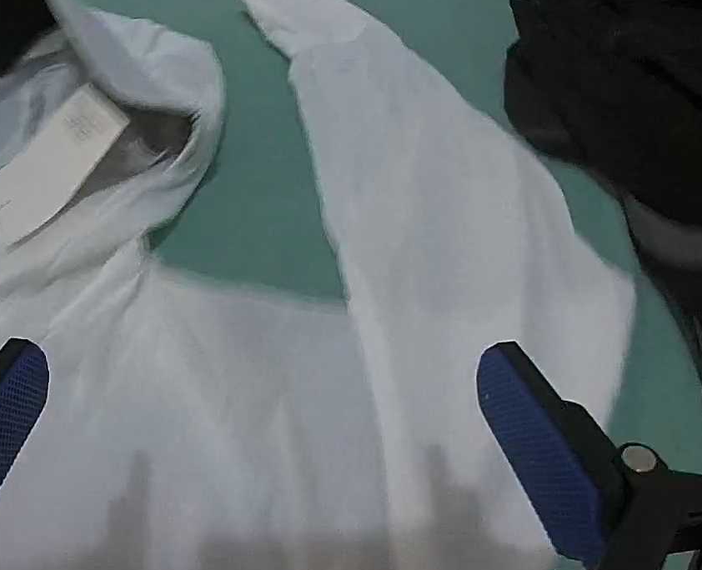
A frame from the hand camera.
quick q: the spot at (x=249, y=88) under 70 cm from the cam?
Yes
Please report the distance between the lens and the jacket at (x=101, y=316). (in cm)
Roughly 20.1 cm
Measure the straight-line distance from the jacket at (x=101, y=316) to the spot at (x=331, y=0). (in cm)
Roughly 28.2 cm
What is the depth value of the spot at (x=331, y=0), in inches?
Roughly 13.4 in
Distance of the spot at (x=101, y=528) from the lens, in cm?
Roughly 16.1 cm
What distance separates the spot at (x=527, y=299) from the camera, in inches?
Roughly 8.8 in
